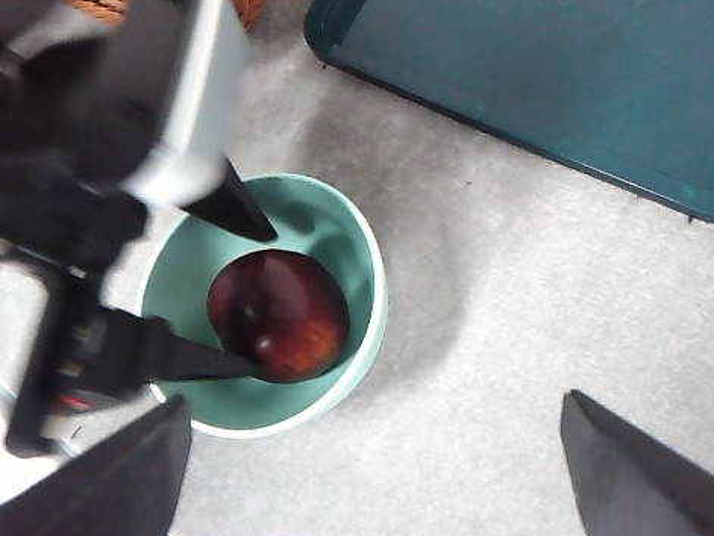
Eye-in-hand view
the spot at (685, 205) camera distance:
29.9 centimeters
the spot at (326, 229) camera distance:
32.2 centimeters
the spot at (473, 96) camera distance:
35.4 centimeters
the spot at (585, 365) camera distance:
29.9 centimeters
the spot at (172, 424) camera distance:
11.3 centimeters
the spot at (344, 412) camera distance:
33.0 centimeters
